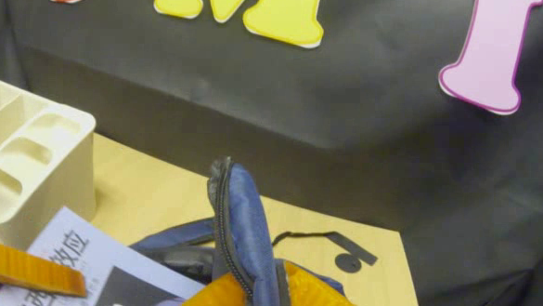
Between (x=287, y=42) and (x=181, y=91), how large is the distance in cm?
24.8

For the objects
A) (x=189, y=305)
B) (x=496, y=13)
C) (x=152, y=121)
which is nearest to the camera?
(x=189, y=305)

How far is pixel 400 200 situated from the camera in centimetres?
61.5

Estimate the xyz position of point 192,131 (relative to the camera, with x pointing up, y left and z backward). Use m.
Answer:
(0.051, 0.171, -0.628)

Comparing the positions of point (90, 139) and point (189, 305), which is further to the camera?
point (90, 139)

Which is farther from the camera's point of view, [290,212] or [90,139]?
[290,212]

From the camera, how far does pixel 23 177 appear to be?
29.1cm

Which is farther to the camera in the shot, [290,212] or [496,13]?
[290,212]

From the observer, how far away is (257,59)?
54.5cm

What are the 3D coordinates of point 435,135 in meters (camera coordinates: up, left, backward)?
(0.034, -0.320, -0.515)

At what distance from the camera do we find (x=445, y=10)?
41.4 centimetres

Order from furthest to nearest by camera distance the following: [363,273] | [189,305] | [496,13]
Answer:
[363,273] → [496,13] → [189,305]

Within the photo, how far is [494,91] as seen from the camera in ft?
1.401

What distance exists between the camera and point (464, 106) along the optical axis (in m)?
0.472

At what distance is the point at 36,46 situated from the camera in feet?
2.001

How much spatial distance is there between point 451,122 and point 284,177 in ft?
1.215

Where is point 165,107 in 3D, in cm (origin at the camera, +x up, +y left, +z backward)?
(11.0, 23.2, -61.4)

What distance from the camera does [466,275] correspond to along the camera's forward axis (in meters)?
0.610

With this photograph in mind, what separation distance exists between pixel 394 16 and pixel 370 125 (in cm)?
23.7

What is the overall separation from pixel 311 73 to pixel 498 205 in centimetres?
54.1

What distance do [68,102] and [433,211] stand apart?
0.986 metres

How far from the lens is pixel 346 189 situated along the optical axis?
62.8 centimetres

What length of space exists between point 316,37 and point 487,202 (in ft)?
1.801
